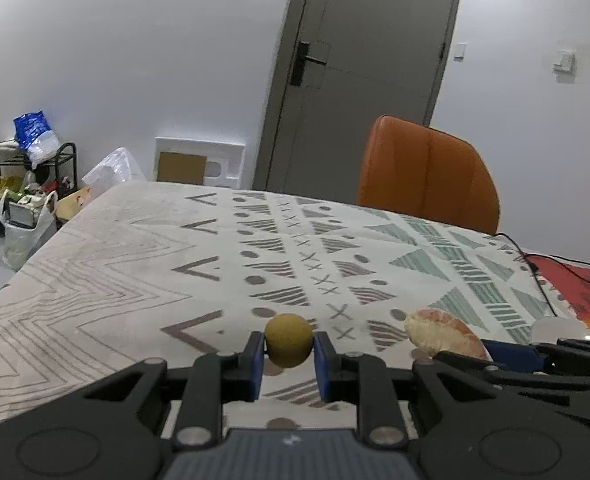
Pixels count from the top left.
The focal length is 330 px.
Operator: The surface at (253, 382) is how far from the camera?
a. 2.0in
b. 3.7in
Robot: b. 3.7in
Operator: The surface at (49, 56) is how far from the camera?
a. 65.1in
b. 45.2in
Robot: b. 45.2in
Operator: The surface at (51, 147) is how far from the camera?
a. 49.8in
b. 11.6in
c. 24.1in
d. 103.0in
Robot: a. 49.8in
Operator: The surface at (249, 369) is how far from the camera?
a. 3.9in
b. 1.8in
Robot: a. 3.9in
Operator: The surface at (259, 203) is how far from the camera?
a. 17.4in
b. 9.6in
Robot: a. 17.4in
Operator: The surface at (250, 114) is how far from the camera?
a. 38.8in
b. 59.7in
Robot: b. 59.7in
